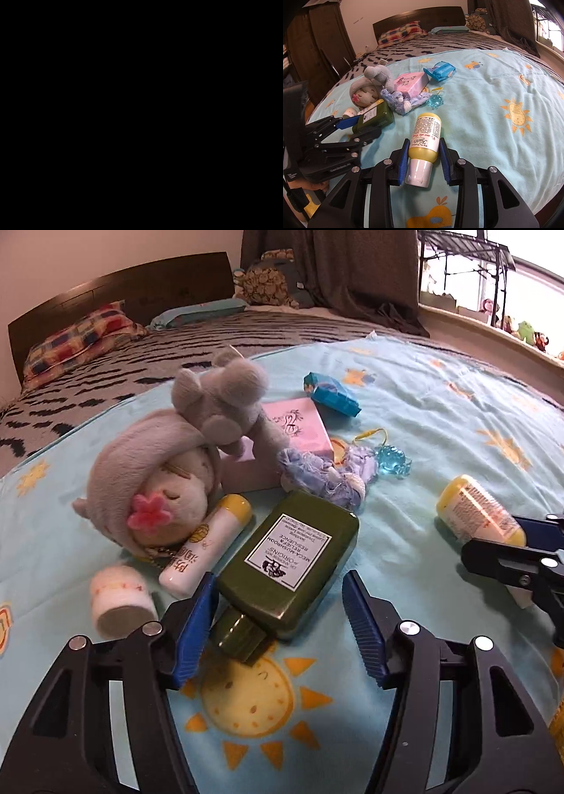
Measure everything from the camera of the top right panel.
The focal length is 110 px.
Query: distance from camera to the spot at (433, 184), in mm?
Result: 92 mm.
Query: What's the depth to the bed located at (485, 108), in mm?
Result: 139 mm.
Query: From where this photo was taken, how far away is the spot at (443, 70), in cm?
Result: 21.4 cm.
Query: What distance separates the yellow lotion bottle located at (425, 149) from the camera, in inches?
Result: 3.8 in.
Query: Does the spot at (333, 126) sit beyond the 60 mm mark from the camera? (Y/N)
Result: Y.
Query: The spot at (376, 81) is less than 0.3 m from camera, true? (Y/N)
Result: Y.
